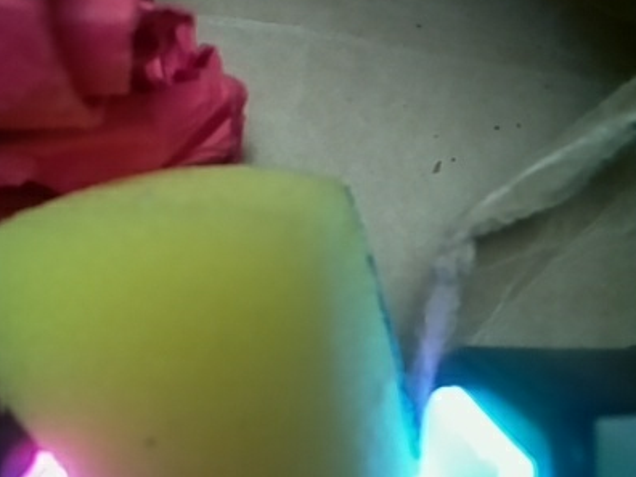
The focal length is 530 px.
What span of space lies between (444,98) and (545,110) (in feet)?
0.05

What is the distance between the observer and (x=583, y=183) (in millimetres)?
83

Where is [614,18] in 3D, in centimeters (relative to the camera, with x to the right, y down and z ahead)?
(4.8, -3.6, 8.7)

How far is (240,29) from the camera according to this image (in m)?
0.08

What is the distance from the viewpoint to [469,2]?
0.09m

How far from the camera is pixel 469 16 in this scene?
0.09 m

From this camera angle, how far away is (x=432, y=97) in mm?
86

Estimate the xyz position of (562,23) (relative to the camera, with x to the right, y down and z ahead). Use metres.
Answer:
(0.040, -0.035, 0.088)

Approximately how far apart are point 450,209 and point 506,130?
16mm

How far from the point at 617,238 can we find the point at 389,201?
35 mm

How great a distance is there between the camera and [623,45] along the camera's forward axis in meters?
0.09

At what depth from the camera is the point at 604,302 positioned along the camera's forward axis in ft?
0.27

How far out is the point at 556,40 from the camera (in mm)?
88

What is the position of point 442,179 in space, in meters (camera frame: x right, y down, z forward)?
(0.019, -0.009, 0.085)

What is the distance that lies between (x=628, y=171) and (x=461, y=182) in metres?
0.03

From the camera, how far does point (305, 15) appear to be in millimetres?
86
